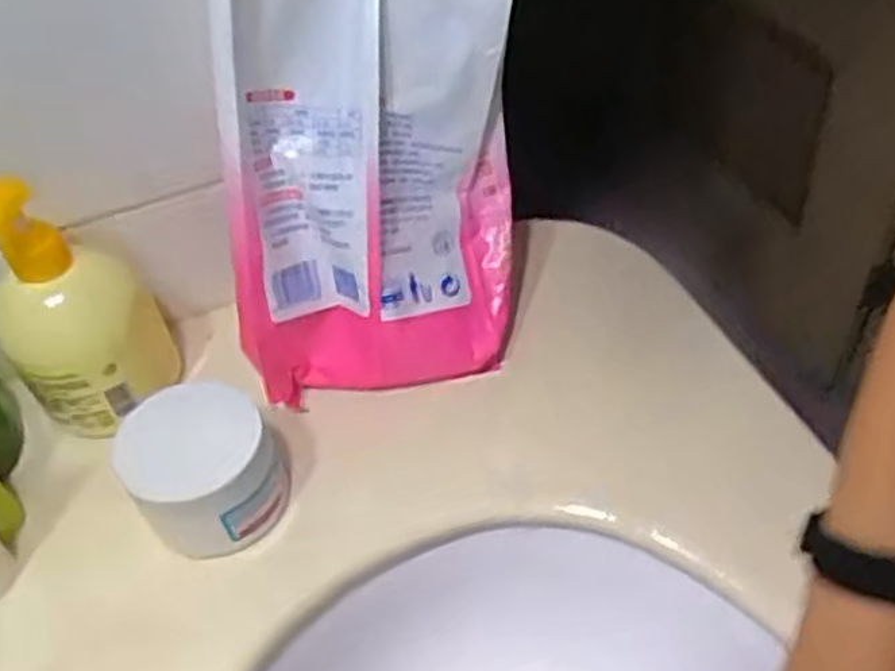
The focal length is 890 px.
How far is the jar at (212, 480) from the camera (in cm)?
49.8
